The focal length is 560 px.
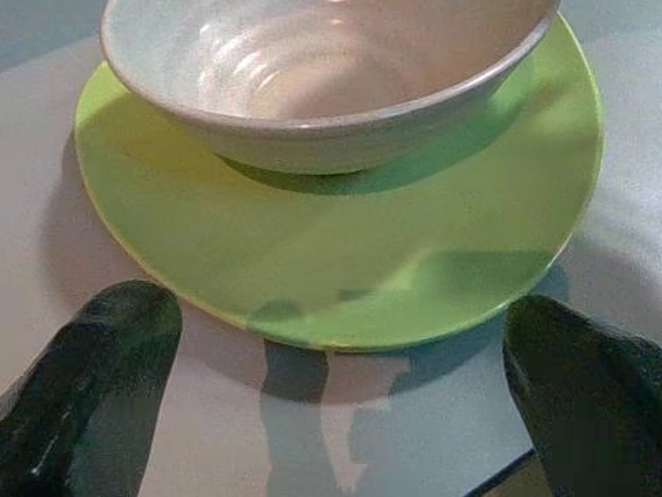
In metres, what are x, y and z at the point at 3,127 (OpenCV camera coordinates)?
(-0.149, -0.055, 0.247)

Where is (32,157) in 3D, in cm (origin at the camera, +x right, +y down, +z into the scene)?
(-12.7, -3.9, 23.2)

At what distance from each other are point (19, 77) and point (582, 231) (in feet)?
0.851

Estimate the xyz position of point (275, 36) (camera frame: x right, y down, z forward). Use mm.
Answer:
(-23, -89, 236)

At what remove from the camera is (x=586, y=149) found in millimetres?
196

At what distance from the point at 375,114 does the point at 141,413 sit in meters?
0.103

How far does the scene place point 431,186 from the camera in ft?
0.650

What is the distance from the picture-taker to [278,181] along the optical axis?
20.3 cm

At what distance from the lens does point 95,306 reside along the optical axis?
0.083m

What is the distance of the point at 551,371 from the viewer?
87 millimetres

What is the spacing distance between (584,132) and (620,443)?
0.155 metres

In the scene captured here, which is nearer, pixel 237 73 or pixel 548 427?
pixel 548 427

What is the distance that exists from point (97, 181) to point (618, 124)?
0.195 m

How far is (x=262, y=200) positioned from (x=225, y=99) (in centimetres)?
4.9

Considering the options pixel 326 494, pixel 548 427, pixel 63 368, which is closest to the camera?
pixel 63 368

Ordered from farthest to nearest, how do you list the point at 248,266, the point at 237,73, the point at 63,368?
the point at 237,73, the point at 248,266, the point at 63,368

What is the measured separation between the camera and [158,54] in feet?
0.676

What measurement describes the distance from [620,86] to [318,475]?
185 millimetres

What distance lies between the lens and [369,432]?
0.158m

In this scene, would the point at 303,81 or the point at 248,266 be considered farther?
the point at 303,81

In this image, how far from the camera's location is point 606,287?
0.179m

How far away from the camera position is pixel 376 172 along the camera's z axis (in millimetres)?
203

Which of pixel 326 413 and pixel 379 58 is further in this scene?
pixel 379 58
